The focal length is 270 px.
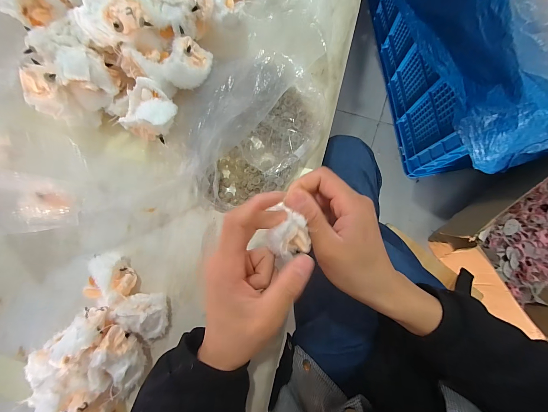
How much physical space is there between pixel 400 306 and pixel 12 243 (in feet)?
1.500

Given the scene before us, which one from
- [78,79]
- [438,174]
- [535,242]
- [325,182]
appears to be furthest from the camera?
[438,174]

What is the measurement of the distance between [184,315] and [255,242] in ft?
0.424

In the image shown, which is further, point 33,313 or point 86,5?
point 33,313

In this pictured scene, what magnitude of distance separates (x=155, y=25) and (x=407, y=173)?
936mm

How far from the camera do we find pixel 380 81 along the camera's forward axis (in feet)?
3.329

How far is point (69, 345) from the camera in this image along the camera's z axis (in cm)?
23.6

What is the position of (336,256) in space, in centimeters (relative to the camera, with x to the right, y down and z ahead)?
(5.4, 4.3, 22.7)

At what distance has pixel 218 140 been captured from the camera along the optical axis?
0.912 ft

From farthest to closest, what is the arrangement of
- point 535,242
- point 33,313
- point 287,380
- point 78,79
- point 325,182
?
1. point 535,242
2. point 287,380
3. point 33,313
4. point 78,79
5. point 325,182

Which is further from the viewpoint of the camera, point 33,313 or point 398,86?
point 398,86

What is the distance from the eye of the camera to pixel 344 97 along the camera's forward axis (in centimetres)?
103.2

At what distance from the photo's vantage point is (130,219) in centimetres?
32.4

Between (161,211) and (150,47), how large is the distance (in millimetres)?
181

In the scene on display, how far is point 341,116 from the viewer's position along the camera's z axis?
103.7 centimetres

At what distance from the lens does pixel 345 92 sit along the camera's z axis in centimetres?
103.1

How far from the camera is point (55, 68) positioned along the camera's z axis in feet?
0.866

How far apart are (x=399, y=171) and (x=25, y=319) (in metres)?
1.061

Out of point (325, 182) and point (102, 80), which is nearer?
point (325, 182)

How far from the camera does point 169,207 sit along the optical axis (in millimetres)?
321

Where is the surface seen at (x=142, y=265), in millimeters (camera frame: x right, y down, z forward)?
(-157, 71, 316)

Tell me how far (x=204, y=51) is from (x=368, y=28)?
98.0cm

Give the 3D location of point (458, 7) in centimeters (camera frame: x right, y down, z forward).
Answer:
(40.8, -43.7, 58.8)
